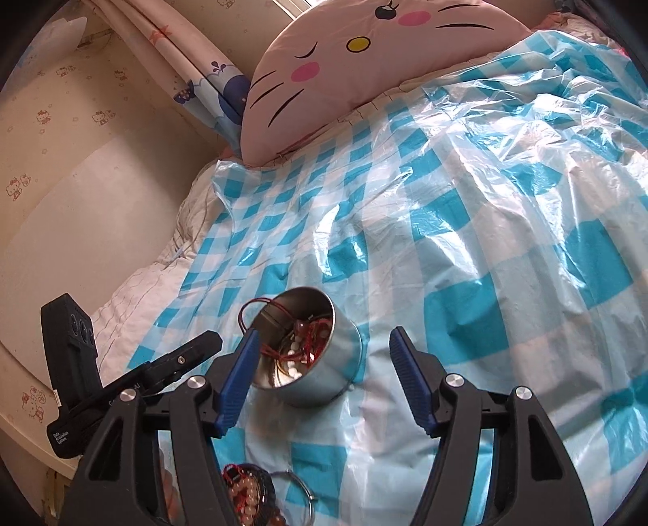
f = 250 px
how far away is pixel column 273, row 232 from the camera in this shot about 0.470 metres
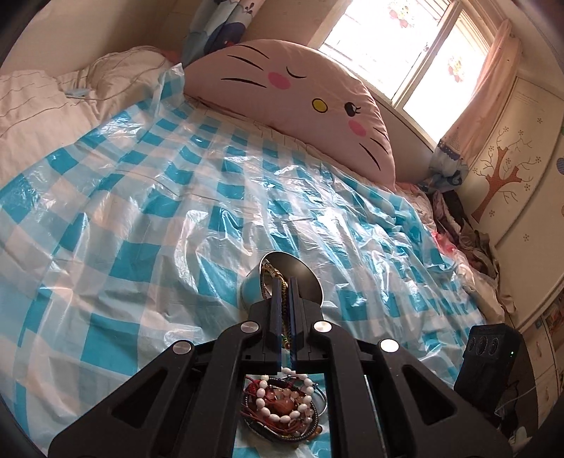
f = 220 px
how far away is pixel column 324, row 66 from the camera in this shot about 0.738 metres
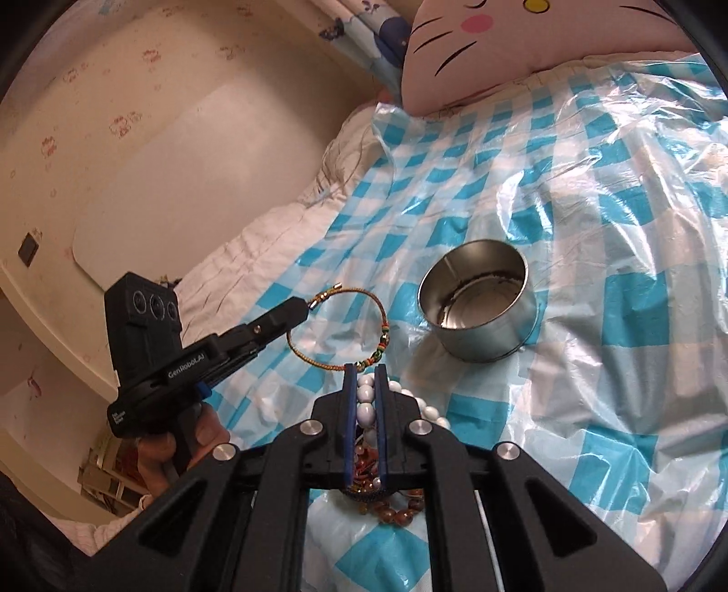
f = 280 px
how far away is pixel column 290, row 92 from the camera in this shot about 0.861 metres
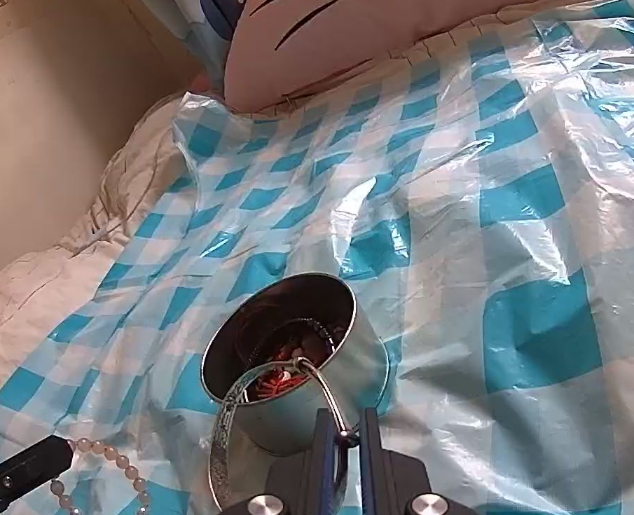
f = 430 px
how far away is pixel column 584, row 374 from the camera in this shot about 0.146 metres
